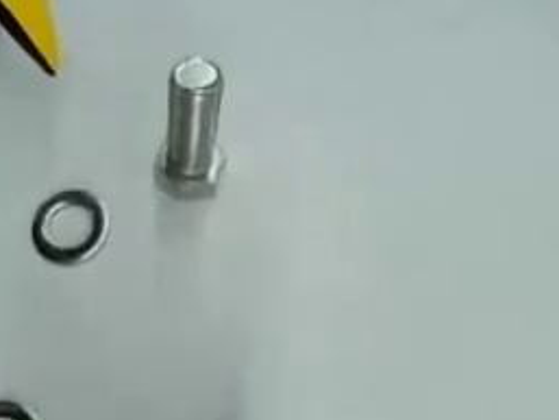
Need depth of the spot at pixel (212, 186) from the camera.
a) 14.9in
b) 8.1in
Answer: b) 8.1in
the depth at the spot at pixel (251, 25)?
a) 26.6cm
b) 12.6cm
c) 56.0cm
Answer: a) 26.6cm
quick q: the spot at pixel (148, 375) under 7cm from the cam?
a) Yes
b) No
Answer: b) No
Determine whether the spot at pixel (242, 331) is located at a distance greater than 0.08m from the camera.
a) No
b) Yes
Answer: b) Yes
